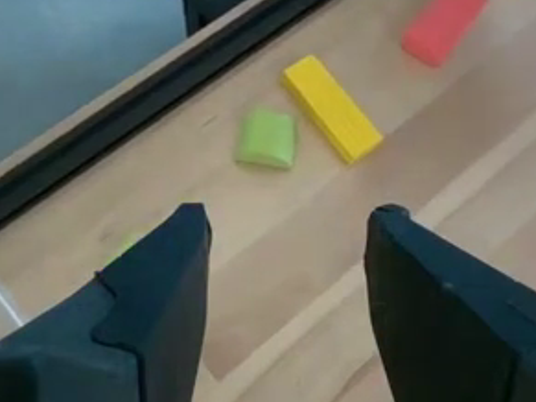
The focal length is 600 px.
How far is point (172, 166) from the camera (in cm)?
37.0
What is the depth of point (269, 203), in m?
0.36
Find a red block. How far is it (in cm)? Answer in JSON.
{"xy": [439, 26], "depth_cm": 39.8}
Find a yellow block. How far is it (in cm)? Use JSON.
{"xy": [345, 126], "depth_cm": 36.9}
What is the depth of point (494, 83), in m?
0.40
